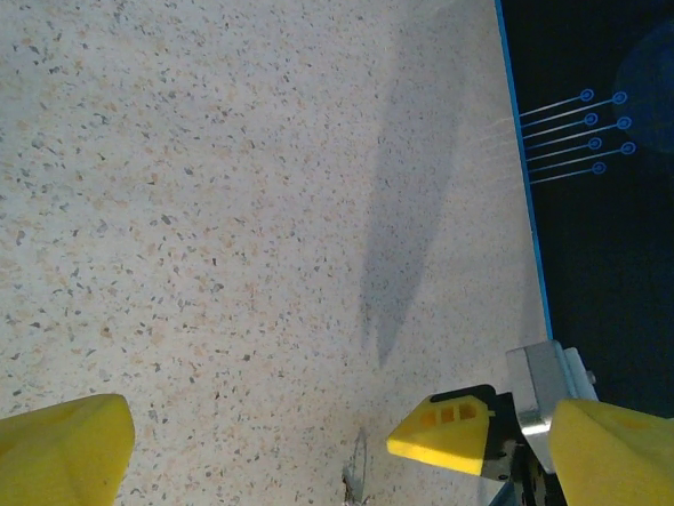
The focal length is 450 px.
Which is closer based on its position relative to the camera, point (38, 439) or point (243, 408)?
point (38, 439)

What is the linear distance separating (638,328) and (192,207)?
2.140ft

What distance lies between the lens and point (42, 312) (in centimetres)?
14.7

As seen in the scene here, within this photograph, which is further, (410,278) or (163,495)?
(410,278)

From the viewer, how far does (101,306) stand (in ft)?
0.53

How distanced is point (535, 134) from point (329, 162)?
53.7 centimetres

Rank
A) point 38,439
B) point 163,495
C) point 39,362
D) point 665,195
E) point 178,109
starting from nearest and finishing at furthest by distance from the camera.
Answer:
point 38,439, point 39,362, point 163,495, point 178,109, point 665,195

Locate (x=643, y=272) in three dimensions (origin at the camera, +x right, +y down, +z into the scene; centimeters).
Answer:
(42.5, 2.7, 61.3)

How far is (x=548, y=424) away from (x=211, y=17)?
0.24m

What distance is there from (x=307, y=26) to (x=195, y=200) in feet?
0.51

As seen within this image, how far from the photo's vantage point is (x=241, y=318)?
0.697 feet

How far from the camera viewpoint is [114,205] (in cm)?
17.2

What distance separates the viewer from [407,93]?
0.39 metres

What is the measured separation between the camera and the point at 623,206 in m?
0.63

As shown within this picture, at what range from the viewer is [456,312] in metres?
0.40

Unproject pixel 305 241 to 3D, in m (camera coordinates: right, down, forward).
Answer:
(-0.018, -0.006, 0.256)

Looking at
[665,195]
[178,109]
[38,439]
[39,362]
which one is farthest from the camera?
[665,195]

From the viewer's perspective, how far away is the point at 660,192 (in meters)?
0.60

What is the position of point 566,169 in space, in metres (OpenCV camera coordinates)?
(0.347, -0.126, 0.672)

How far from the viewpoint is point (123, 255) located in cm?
17.2

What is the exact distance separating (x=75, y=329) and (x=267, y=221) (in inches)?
4.22

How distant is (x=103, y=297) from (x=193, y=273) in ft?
0.13

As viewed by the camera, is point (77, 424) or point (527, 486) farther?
point (527, 486)
